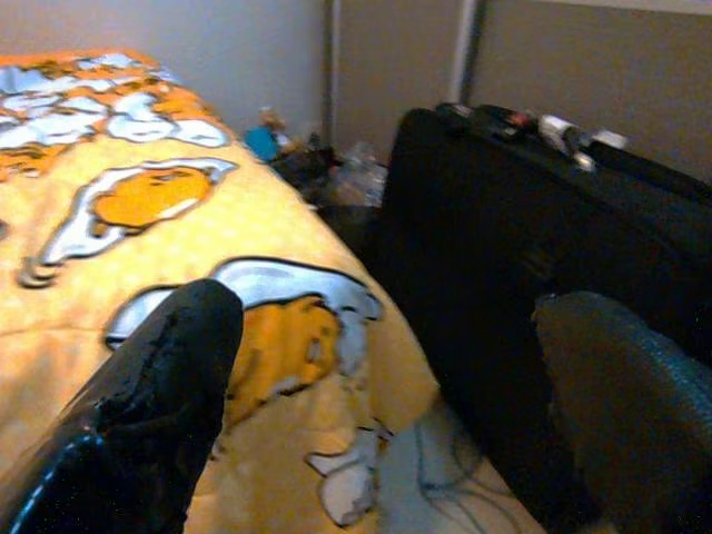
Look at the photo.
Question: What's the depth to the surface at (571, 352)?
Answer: about 9 centimetres

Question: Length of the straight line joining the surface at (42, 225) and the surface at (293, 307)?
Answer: about 27 centimetres

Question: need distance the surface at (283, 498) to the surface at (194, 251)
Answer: about 30 centimetres

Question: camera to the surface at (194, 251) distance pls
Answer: about 45 centimetres

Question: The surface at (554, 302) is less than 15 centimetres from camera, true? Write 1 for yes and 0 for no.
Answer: 1

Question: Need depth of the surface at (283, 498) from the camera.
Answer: about 51 centimetres

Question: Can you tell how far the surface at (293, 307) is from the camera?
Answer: about 46 centimetres

